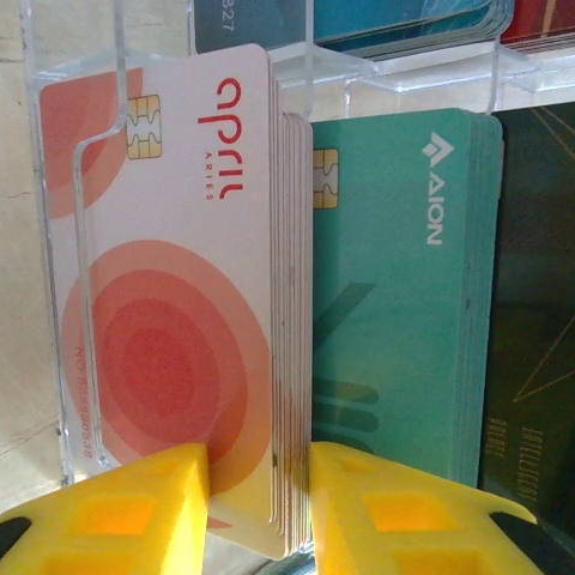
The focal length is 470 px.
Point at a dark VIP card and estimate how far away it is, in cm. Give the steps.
Position in the image: (564, 380)
Edges: (559, 530), (571, 103)
Apparent size = sqrt((571 - 559)**2 + (530 - 103)**2) = 427 px
Real size ~ 8.1 cm
Depth = focal length * real size / apparent size = 470 * 8.1 / 427 = 8.9 cm
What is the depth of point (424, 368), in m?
0.087
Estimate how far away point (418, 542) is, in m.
0.057
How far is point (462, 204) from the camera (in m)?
0.080
